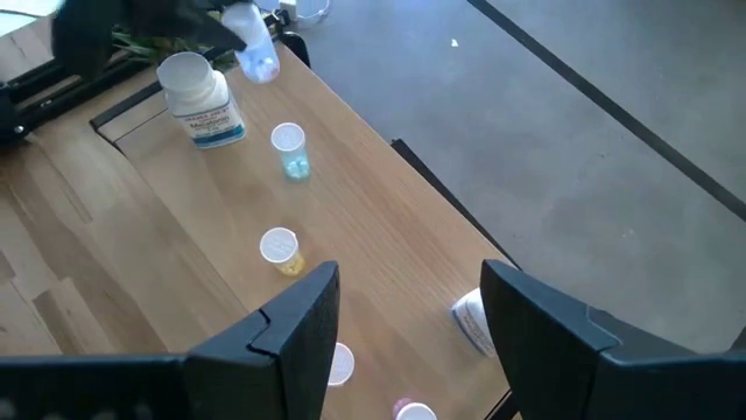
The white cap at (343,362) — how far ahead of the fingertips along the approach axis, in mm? 97mm.
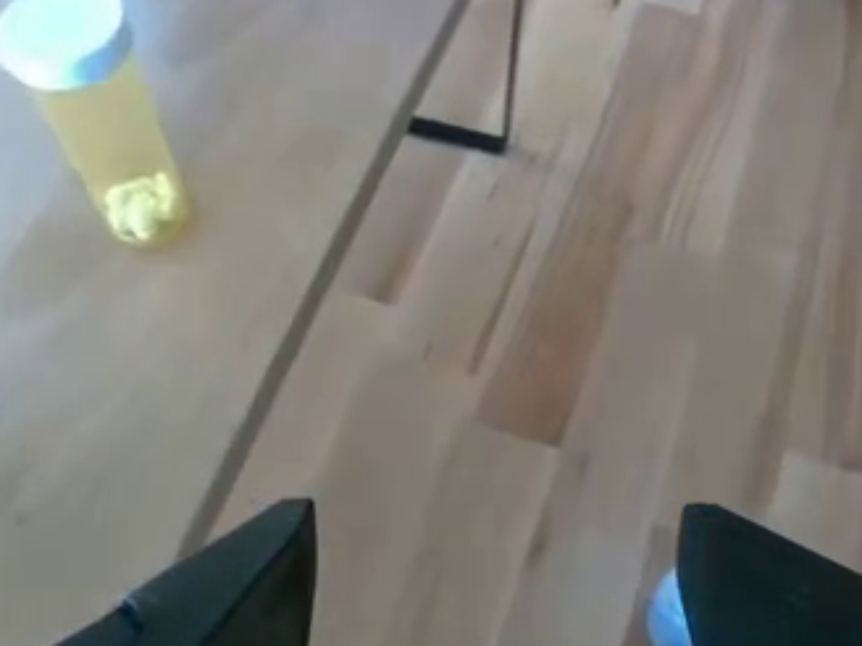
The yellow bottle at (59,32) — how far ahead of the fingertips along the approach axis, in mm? 93mm.
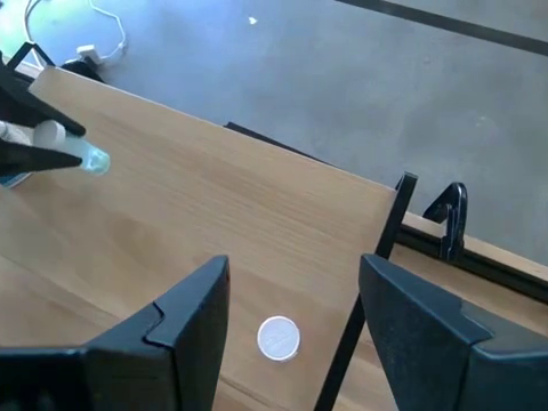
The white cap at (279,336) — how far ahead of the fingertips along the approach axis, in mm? 92mm.
